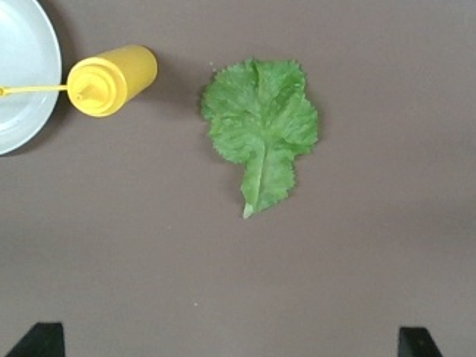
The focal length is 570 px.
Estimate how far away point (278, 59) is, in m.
0.585
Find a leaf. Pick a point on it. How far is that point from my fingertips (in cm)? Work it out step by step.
Where the fingertips would meet: at (236, 340), depth ~ 16.4 cm
Leaf: at (259, 112), depth ~ 57.9 cm
Forward = object depth - fingertip depth = 57.9 - 16.4 = 41.5 cm
Right of the fingertips ~ -0.4 cm
Down from the fingertips ~ -8.1 cm
Straight-line distance = sqrt(forward**2 + right**2 + down**2) = sqrt(41.5**2 + (-0.4)**2 + (-8.1)**2) = 42.3 cm
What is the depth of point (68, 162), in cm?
60.9
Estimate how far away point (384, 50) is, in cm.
58.2
